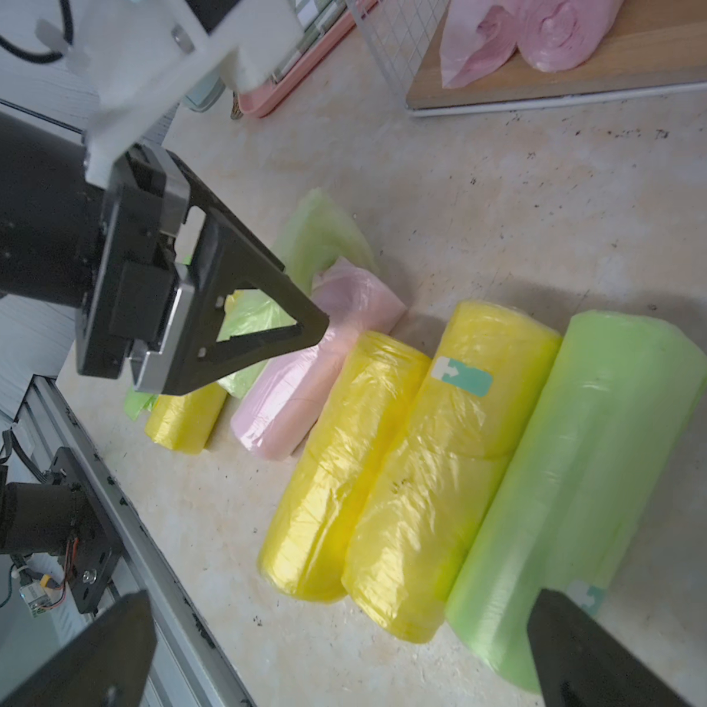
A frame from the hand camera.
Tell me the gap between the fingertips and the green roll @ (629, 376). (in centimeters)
Measured at the fingertips, my distance to the green roll @ (629, 376) is 11.5 cm.
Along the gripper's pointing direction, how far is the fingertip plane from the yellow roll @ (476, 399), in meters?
Projected onto the approach axis, the distance from the fingertips to the yellow roll @ (476, 399) comes to 0.078 m.
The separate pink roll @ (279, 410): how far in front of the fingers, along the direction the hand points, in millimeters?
Counting only the direction the gripper points, the separate pink roll @ (279, 410) is ahead of the jaw tips by 142 mm.
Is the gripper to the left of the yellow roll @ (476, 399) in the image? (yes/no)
yes
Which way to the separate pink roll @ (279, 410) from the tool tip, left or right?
To grasp the separate pink roll @ (279, 410), the jaws have to slide left.
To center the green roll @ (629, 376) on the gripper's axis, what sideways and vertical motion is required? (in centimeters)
To line the gripper up with the green roll @ (629, 376) in its own frame, it should move 9.5 cm to the right and 2.7 cm up.
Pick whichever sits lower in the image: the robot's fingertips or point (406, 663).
In the image, point (406, 663) appears lower than the robot's fingertips.
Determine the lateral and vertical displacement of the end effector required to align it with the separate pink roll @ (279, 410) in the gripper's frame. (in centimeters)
The alignment correction needed for the separate pink roll @ (279, 410) in gripper coordinates is 4.1 cm to the left and 3.7 cm down.
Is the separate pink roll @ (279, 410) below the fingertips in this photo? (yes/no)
No.
